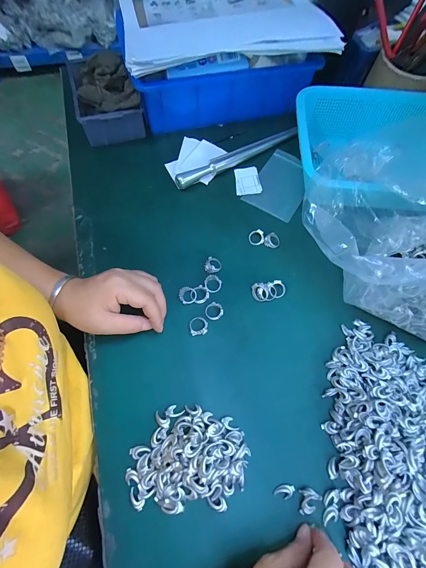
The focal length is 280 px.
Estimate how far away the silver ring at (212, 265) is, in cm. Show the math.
Opposite edges: (211, 256), (211, 274)
True size: about 2.4 cm
Apparent size = 274 - 256 = 18 px
Depth = focal length * true size / apparent size = 280 * 2.4 / 18 = 37.3 cm
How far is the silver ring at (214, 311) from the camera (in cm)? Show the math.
Opposite edges: (213, 301), (213, 320)
True size: about 2.4 cm
Apparent size = 320 - 301 = 19 px
Depth = focal length * true size / apparent size = 280 * 2.4 / 19 = 35.4 cm
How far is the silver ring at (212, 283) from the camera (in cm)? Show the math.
Opposite edges: (213, 274), (213, 293)
True size: about 2.5 cm
Apparent size = 293 - 274 = 19 px
Depth = focal length * true size / apparent size = 280 * 2.5 / 19 = 36.8 cm
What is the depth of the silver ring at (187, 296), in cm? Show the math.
Opposite edges: (178, 296), (197, 296)
True size: about 2.3 cm
Apparent size = 197 - 178 = 19 px
Depth = focal length * true size / apparent size = 280 * 2.3 / 19 = 33.9 cm
